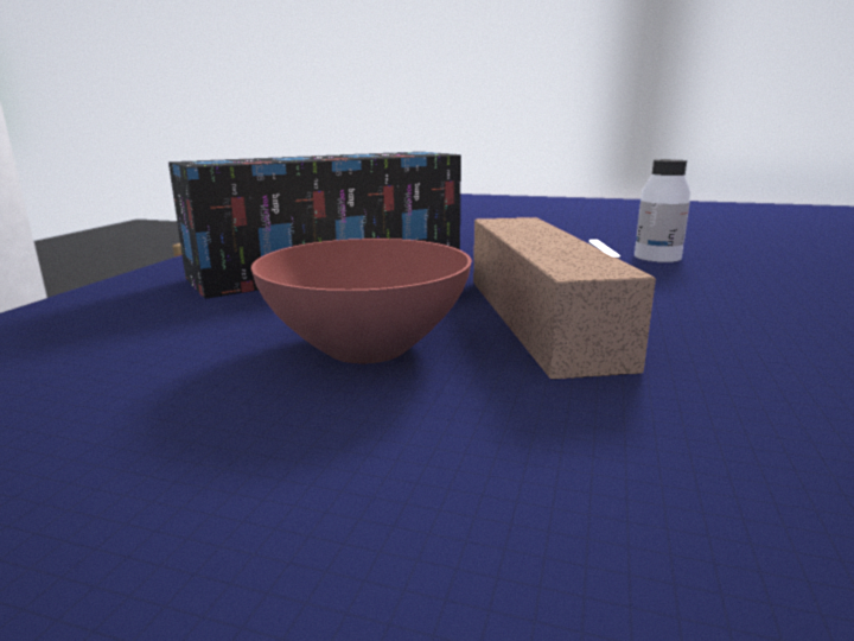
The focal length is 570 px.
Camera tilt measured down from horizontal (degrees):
19 degrees
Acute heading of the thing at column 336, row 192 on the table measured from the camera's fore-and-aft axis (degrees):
57 degrees
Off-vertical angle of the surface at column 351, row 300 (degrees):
11 degrees
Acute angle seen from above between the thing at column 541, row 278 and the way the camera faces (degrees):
8 degrees
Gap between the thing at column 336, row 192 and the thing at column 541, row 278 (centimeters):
8.2 cm
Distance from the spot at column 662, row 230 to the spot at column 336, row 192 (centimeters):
31.0 cm
